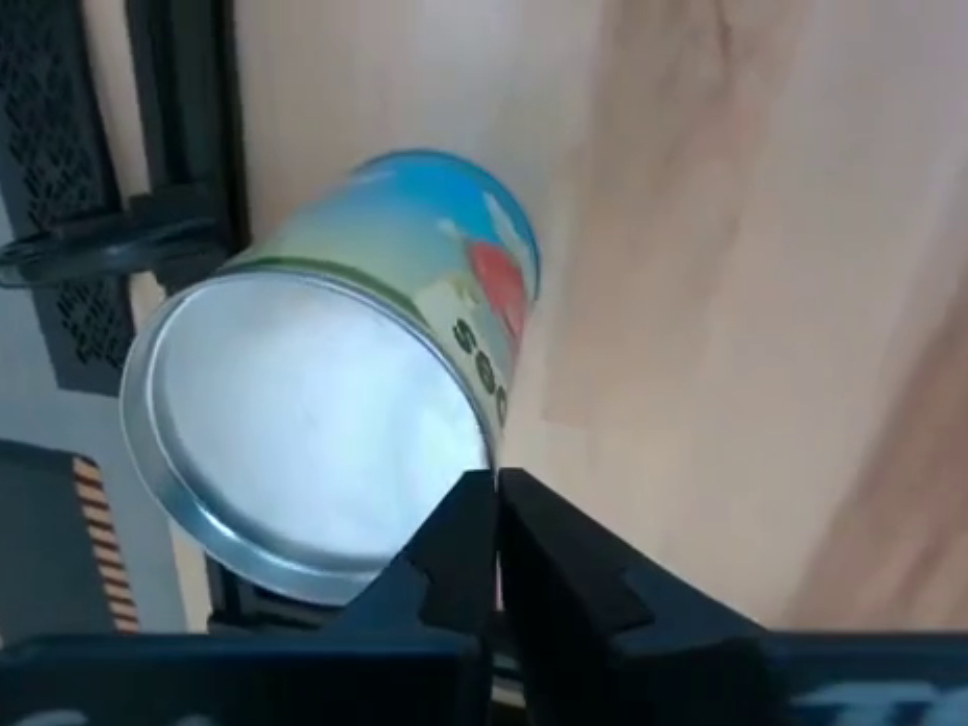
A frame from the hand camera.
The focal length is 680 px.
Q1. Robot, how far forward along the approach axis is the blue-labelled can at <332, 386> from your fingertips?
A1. 1.1 cm

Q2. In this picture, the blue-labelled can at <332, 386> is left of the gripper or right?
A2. left

